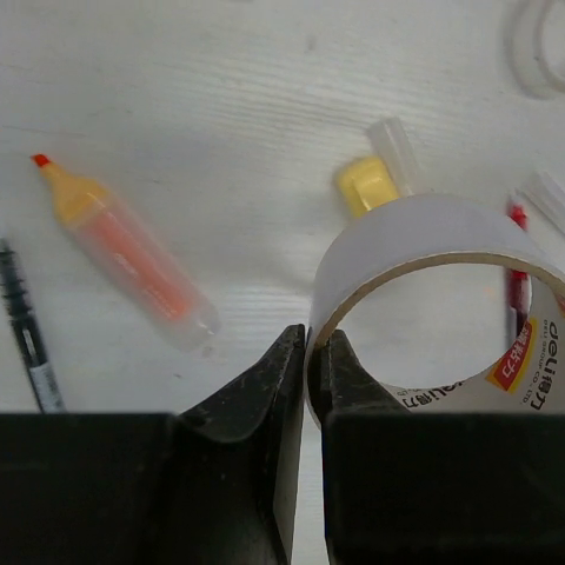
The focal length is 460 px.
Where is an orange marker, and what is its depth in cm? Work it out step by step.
Location: (124, 253)
Edge pixels: (35, 154), (205, 337)
Apparent size = sqrt((205 - 35)**2 + (337 - 154)**2) = 250 px
True size ~ 10.3 cm
Distance = focal length * true size / apparent size = 460 * 10.3 / 250 = 19.0 cm
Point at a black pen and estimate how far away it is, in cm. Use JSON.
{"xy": [21, 330], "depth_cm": 20.0}
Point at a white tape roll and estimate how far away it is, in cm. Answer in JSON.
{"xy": [418, 226], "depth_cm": 13.0}
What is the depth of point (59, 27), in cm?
17.8
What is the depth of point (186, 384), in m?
0.232
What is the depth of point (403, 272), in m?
0.117
